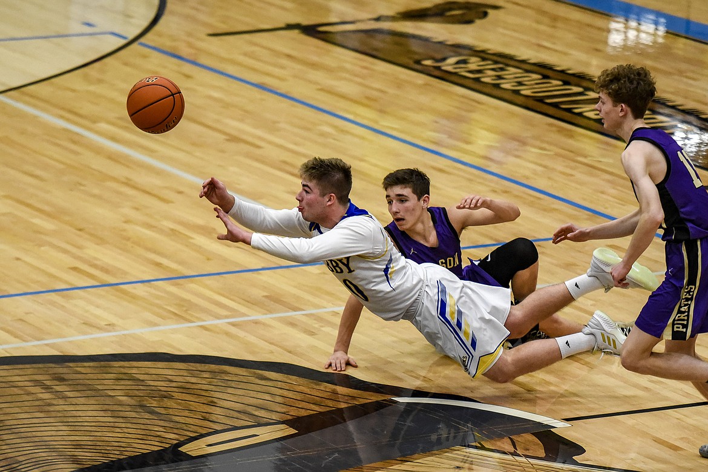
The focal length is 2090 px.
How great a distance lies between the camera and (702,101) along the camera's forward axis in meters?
24.6

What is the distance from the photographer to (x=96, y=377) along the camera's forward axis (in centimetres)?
1131

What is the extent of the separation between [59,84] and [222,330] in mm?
10592

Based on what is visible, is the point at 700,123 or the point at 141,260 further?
the point at 700,123

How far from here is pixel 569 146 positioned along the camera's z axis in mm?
21312

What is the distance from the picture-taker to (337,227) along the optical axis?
10484 mm

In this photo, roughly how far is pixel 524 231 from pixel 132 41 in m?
10.9

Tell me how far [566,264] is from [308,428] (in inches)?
213

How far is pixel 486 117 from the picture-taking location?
2269 cm

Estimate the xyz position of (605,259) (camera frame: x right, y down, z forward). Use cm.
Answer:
(138, 13, 1141)

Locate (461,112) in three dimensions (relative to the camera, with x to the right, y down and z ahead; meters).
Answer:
(1.18, -1.35, 22.86)

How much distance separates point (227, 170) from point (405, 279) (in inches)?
310

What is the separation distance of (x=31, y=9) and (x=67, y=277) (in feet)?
52.1

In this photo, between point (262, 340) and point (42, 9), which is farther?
point (42, 9)

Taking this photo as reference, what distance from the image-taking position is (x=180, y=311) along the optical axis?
1327 centimetres

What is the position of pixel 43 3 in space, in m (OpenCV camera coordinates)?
(-4.50, -3.37, 30.28)

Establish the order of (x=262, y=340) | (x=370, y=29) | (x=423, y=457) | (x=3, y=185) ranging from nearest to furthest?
(x=423, y=457), (x=262, y=340), (x=3, y=185), (x=370, y=29)

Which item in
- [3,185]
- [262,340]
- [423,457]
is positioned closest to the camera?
[423,457]

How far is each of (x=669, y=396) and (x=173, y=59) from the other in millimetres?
14224

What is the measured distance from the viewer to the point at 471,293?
1134cm

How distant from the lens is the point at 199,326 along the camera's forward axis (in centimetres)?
1288

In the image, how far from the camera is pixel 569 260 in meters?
15.7

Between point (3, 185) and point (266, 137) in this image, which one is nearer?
point (3, 185)
